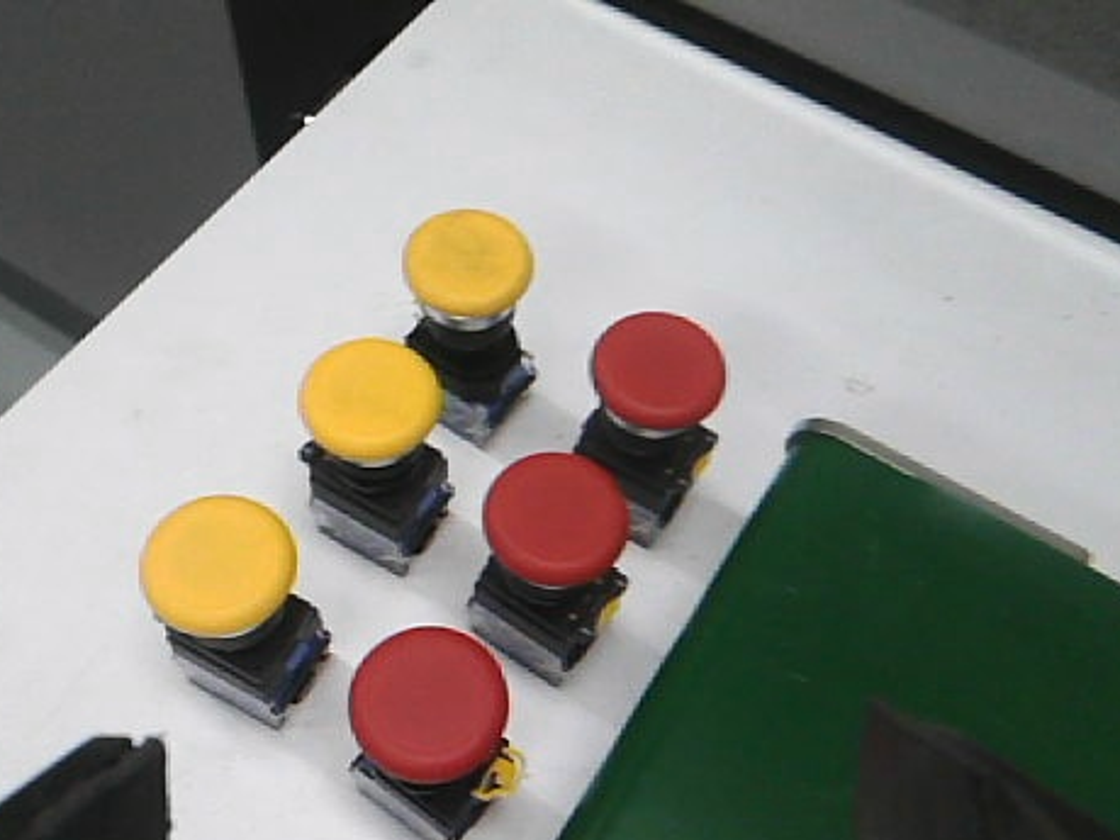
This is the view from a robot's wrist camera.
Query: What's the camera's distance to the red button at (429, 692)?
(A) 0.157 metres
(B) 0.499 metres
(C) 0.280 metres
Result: (C) 0.280 metres
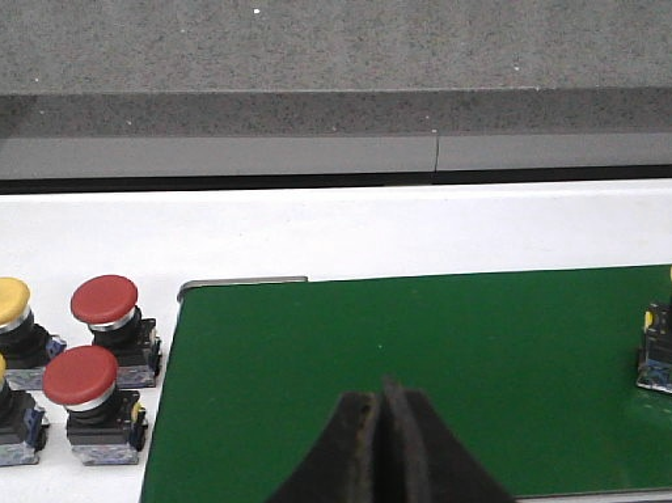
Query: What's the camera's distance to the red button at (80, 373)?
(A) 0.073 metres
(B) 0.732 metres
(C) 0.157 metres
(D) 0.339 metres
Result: (D) 0.339 metres
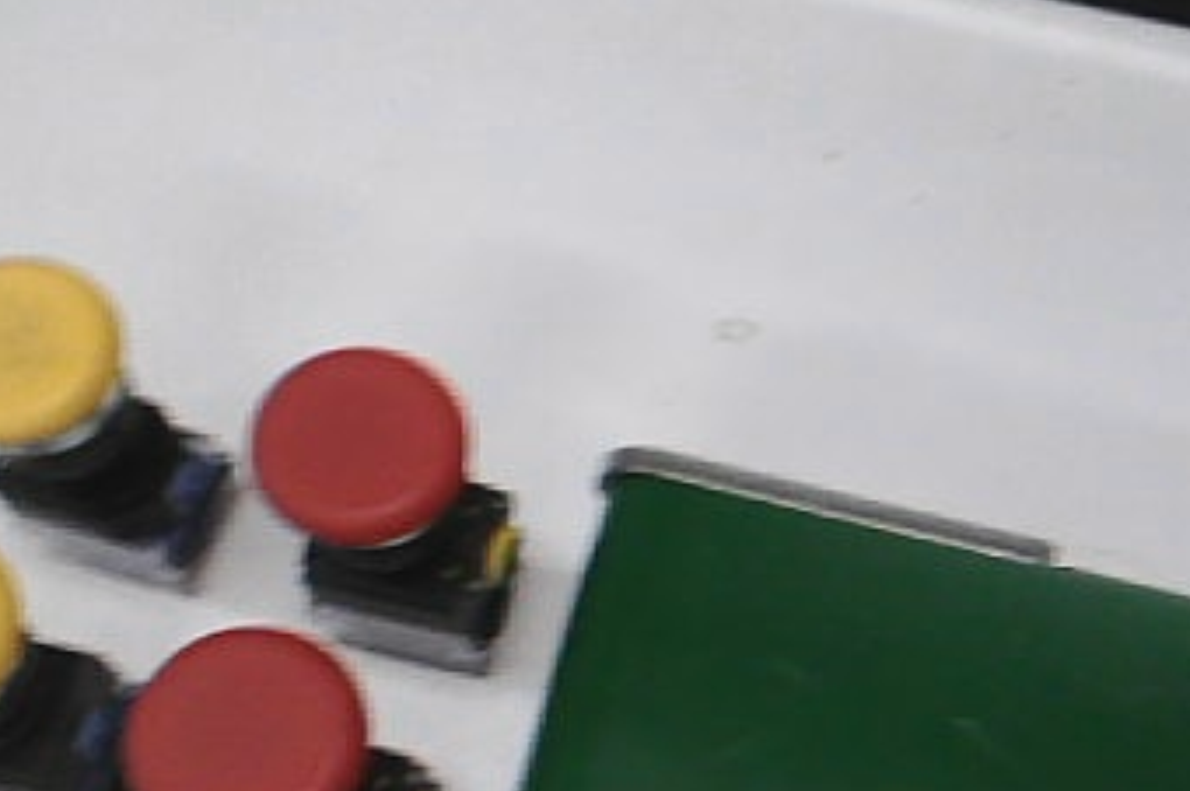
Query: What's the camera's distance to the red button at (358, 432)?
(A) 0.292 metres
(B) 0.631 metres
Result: (A) 0.292 metres
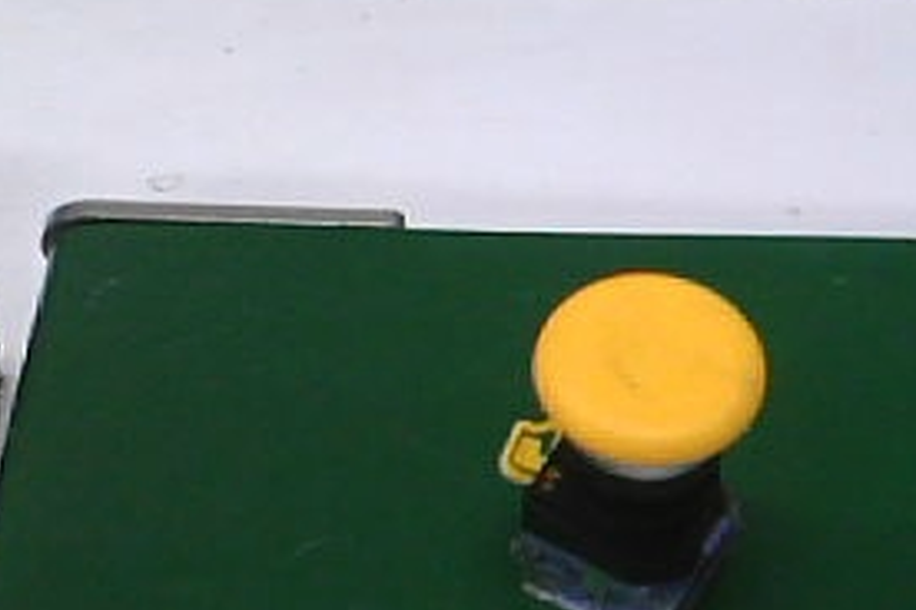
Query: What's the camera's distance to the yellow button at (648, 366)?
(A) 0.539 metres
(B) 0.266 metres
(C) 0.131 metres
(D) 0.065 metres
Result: (B) 0.266 metres
